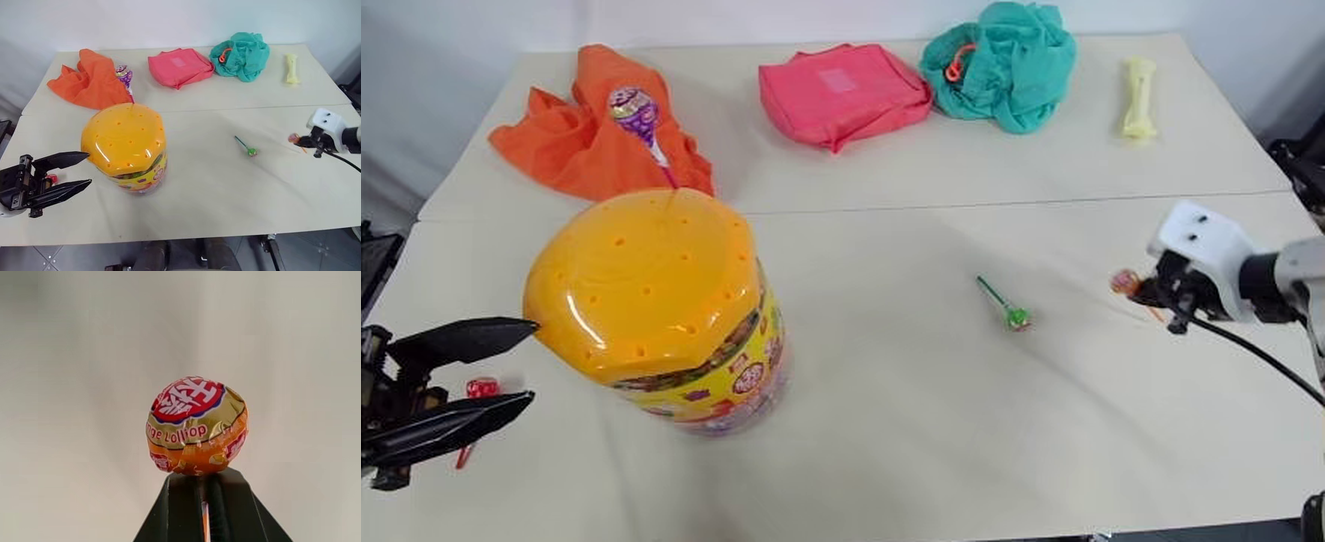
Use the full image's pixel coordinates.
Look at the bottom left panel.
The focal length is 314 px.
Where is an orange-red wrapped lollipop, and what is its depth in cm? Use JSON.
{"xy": [196, 427], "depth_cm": 7.9}
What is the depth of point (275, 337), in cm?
15.2
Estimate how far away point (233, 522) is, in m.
0.069
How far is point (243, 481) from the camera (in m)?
0.081
